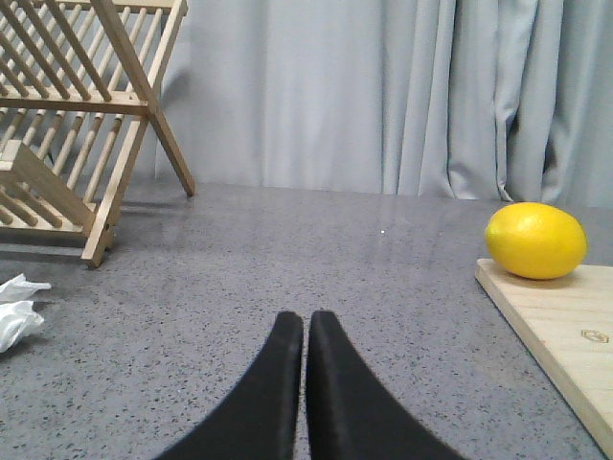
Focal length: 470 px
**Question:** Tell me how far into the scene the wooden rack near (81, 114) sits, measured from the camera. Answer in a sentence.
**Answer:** The distance between the camera and the wooden rack near (81, 114) comes out to 51.8 cm.

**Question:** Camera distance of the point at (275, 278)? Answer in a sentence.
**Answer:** The distance between the camera and the point at (275, 278) comes out to 42.0 cm.

